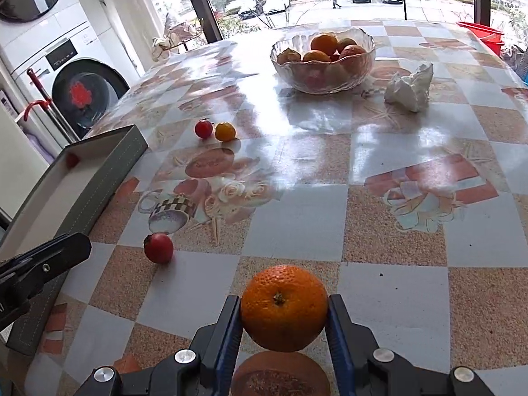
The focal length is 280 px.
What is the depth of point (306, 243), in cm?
17.6
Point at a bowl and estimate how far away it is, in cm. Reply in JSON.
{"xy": [343, 75], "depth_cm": 24.3}
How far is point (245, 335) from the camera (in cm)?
15.0
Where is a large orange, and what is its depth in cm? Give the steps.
Pixel: (285, 299)
Endpoints: (240, 308), (327, 308)
Size in the image = 327 - 240 = 87 px
Actual size ≈ 3.4 cm
Depth = focal length * actual size / size in the image = 280 * 3.4 / 87 = 10.9 cm
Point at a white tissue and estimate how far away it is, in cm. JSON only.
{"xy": [408, 91], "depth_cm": 20.6}
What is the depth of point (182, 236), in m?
0.206
